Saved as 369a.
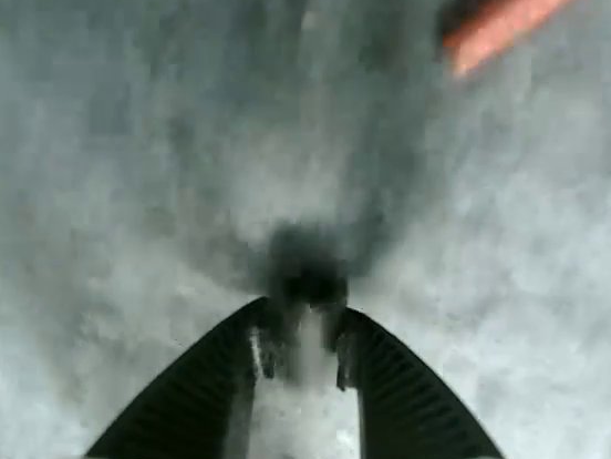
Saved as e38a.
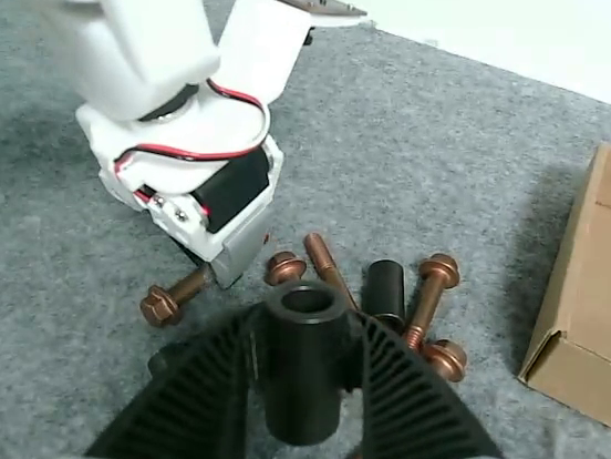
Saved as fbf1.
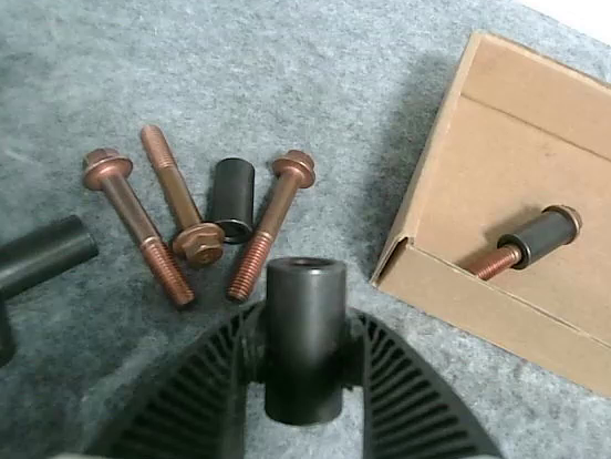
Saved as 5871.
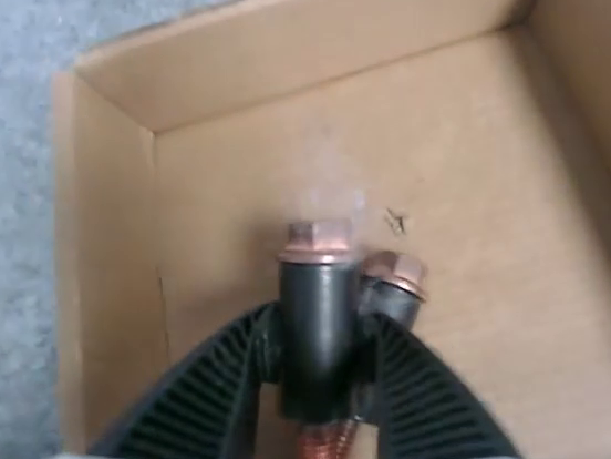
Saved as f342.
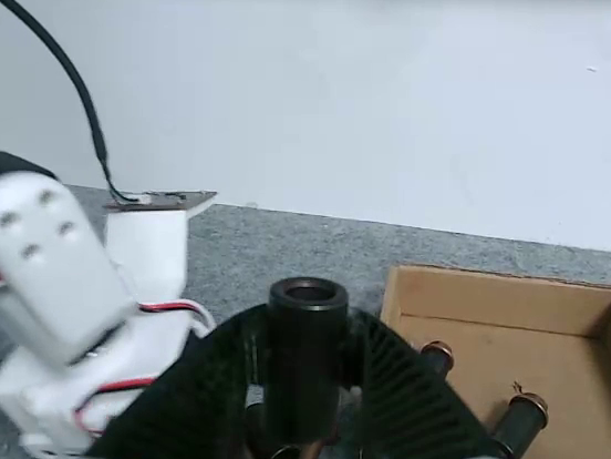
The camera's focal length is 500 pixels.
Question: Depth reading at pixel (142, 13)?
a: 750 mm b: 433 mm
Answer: b

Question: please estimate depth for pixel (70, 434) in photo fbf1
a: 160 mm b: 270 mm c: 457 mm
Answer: a

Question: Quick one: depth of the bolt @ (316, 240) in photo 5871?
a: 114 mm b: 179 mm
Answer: a

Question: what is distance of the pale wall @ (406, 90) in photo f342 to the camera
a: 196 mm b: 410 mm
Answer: b

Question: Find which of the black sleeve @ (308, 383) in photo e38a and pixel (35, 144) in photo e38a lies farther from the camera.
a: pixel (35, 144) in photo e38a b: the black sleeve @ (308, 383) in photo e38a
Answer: a

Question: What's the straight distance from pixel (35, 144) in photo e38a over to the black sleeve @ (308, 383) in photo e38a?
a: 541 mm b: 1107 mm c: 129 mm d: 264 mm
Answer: d

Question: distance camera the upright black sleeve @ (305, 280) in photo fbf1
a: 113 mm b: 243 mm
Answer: a

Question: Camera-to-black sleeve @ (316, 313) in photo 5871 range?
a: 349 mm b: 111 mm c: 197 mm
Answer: b

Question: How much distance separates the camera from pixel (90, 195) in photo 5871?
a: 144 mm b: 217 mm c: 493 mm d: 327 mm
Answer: a

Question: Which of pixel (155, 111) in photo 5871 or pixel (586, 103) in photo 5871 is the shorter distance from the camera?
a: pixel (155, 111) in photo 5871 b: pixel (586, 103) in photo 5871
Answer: b

